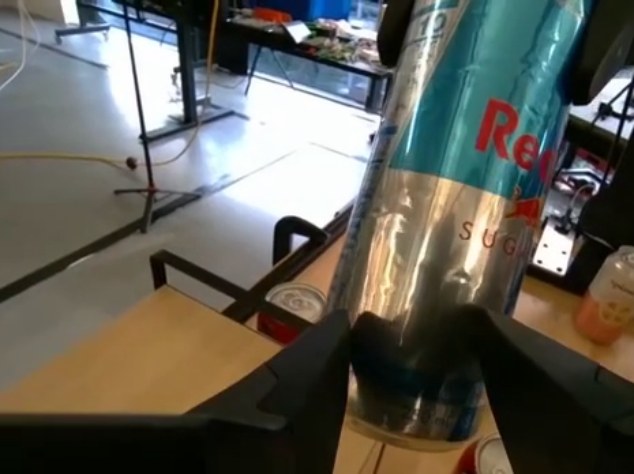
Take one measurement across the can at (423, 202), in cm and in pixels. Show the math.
Actual span ~ 4.6 cm
Opposite edges: (363, 185), (532, 234)
Span in the image = sqrt((532 - 363)**2 + (234 - 185)**2) = 176 px
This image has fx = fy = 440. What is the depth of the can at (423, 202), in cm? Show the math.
Depth = focal length * actual span / span in the image = 440 * 4.6 / 176 = 11.5 cm
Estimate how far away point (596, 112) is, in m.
0.940
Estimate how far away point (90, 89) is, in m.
3.124
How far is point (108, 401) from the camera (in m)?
0.253
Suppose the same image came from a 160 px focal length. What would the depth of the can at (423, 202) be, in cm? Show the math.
Depth = focal length * actual span / span in the image = 160 * 4.6 / 176 = 4.2 cm
